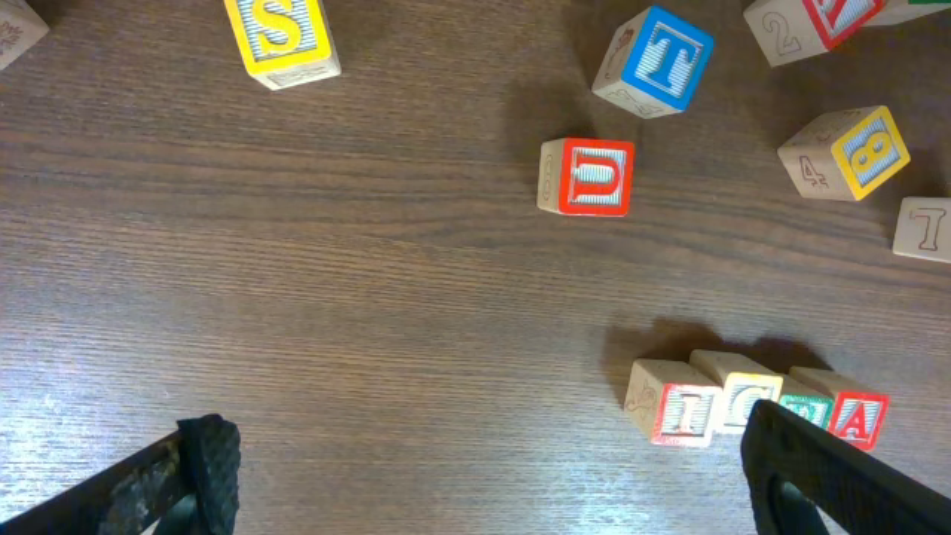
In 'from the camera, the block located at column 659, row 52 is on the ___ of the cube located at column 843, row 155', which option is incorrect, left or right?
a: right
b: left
a: right

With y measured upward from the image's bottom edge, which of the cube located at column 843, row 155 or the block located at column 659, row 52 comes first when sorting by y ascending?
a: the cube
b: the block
a: the cube

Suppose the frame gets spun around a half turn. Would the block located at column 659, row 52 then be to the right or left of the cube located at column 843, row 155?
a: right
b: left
a: right

